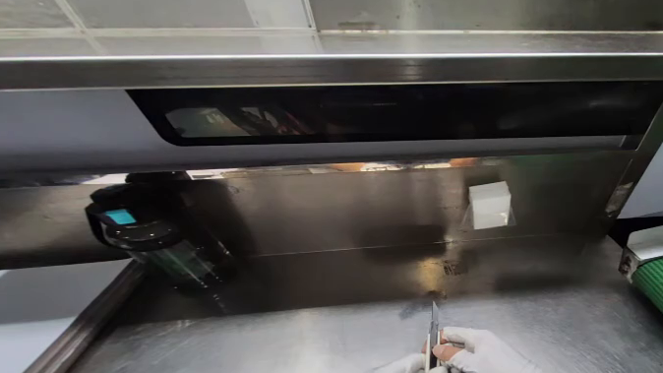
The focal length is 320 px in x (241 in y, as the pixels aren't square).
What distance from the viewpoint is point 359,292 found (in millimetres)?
801

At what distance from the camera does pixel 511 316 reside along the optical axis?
37.4 cm

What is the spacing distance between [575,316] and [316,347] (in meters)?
0.377

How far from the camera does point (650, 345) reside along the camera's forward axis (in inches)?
10.54

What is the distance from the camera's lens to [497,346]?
10.97 inches

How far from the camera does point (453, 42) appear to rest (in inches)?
15.36

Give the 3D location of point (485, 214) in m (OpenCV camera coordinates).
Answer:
(0.233, 0.049, 0.468)

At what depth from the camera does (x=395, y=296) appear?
0.790 m

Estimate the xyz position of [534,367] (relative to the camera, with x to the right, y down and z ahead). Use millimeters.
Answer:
(196, 243, 246)

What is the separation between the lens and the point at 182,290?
0.629 metres

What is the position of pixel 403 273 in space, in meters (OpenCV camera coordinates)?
(0.176, 0.299, 0.821)

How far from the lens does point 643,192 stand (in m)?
0.446

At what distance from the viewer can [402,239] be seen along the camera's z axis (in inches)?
34.36
